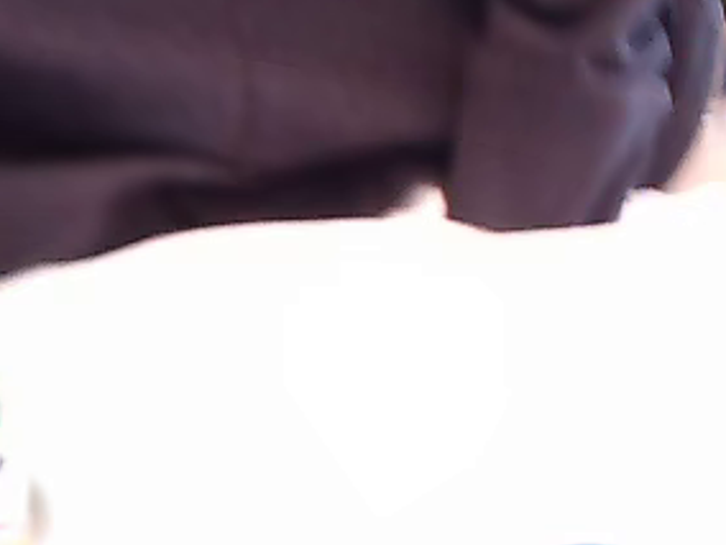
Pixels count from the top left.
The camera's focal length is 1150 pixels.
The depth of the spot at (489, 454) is 0.367 m.
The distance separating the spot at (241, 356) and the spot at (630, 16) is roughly 0.194 m.
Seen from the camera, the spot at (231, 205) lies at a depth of 0.470 m.
